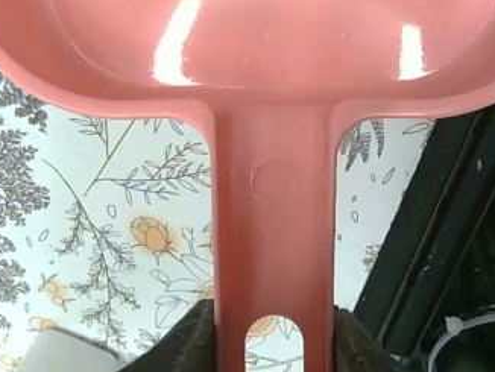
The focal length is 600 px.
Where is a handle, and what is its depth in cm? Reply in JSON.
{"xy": [274, 164], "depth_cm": 12.2}
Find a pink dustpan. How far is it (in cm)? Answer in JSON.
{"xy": [274, 11], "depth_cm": 14.8}
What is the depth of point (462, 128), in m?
0.23
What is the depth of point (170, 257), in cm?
27.8
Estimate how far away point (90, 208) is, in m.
0.27
